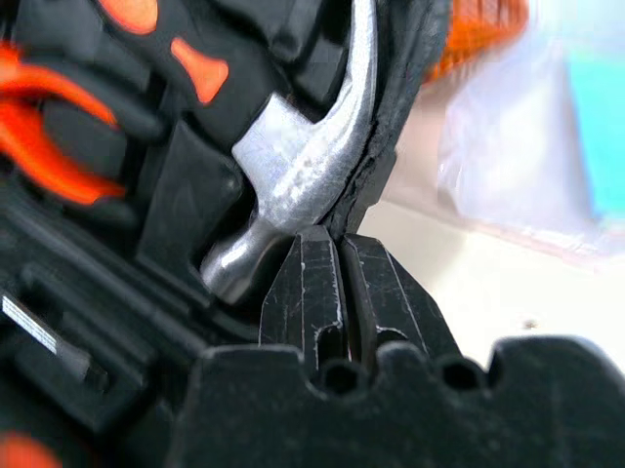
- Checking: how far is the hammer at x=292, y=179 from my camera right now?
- 117 mm.
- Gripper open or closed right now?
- It's closed, or very nearly so, with the fingertips together.
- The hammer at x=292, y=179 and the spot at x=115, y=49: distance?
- 83 mm.
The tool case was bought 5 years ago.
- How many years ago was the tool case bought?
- It was bought 5 years ago.
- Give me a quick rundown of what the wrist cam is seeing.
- A black tool case with a silver metal hammer head and some orange-and-black tools fills the left side. On the right there's a pale surface with a clear plastic bag, something cyan, and part of an orange item at the top. The black gripper fingers are at the bottom, pointing toward the edge of the case.
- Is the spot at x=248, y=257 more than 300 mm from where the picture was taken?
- Nope.
